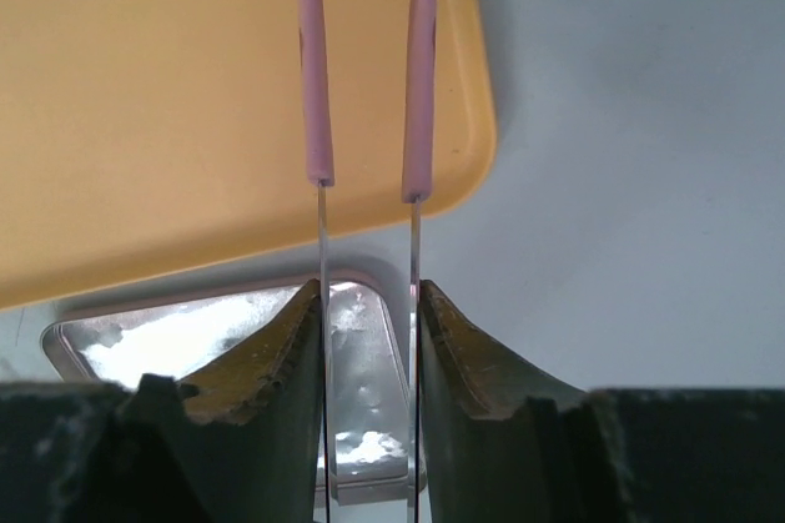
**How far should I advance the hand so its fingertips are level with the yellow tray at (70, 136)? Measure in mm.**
Around 92 millimetres forward.

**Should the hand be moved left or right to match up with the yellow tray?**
My answer: left.

